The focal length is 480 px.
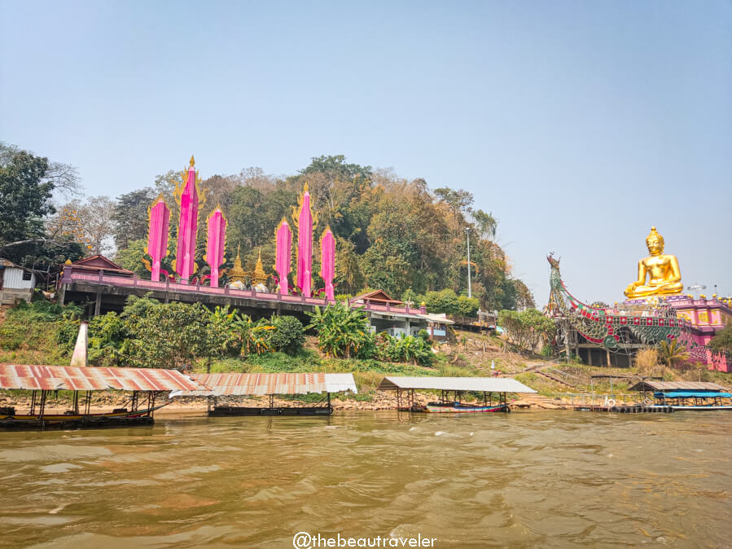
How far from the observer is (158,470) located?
10.0 metres

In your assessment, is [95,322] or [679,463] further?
[95,322]

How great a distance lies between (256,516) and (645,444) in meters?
13.4

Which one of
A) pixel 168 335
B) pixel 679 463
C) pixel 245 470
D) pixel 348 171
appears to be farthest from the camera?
pixel 348 171

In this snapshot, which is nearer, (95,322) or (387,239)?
(95,322)

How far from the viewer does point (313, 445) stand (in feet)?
45.9

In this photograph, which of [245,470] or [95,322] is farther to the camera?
[95,322]

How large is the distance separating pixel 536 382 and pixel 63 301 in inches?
1141

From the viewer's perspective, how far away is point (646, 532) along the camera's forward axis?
704 centimetres

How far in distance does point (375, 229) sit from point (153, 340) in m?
28.5

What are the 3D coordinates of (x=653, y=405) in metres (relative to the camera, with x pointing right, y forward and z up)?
(16.16, 27.22, -7.35)

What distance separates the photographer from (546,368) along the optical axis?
115ft

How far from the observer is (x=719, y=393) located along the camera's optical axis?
28.3 metres

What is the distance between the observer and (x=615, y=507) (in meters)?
8.24

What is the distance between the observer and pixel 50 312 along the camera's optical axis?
26292mm

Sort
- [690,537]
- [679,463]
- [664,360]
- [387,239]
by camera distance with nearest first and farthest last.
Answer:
[690,537] < [679,463] < [664,360] < [387,239]

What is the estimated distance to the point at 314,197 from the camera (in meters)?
53.9

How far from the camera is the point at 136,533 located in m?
6.30

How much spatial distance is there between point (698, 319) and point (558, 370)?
15.3m

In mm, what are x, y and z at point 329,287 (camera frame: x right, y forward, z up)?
(-2699, 35626, -926)

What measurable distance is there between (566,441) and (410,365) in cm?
1565

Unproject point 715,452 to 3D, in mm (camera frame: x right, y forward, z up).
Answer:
(10197, 14129, -5193)

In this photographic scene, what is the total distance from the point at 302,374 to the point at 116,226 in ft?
124
